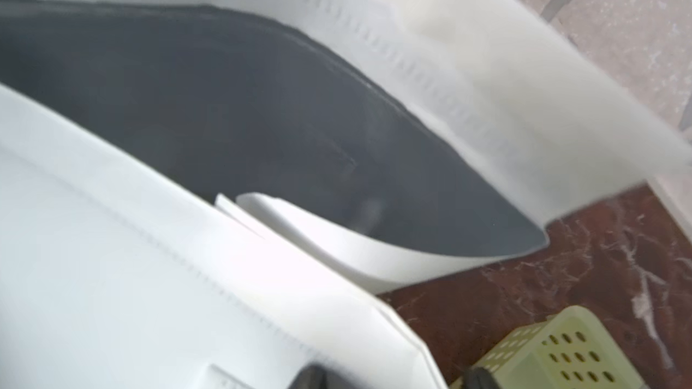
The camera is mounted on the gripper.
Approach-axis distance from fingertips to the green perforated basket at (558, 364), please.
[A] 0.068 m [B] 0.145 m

[B] 0.145 m

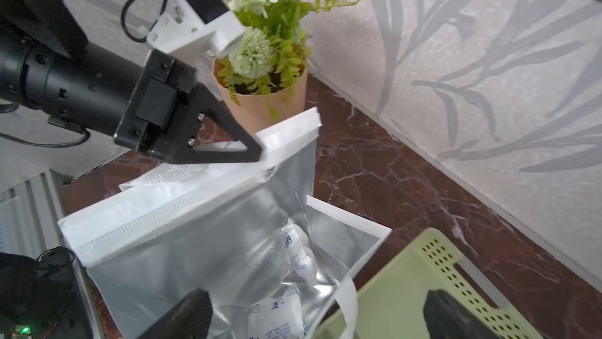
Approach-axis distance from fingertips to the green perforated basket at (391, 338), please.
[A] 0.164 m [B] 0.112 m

[A] 0.164 m

